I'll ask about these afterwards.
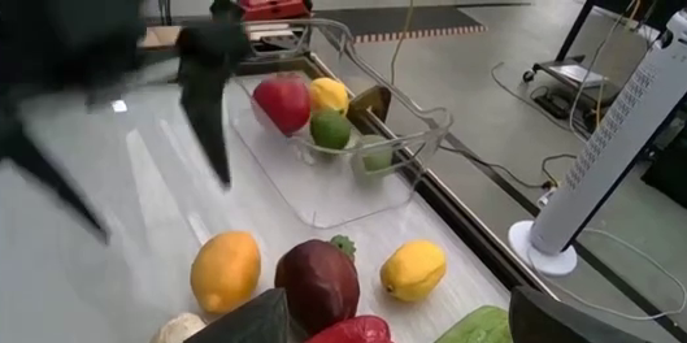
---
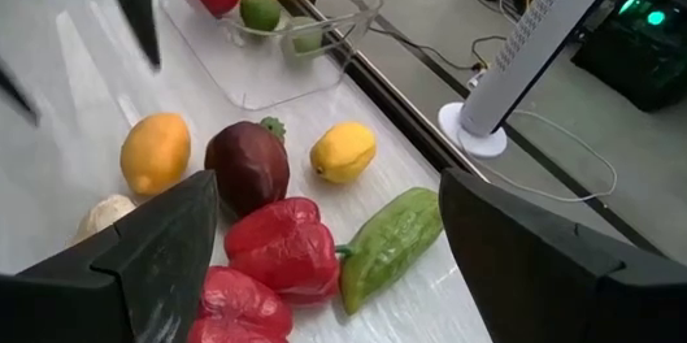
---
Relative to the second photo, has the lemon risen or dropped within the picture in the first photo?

Dropped.

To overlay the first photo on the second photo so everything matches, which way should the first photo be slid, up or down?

Up.

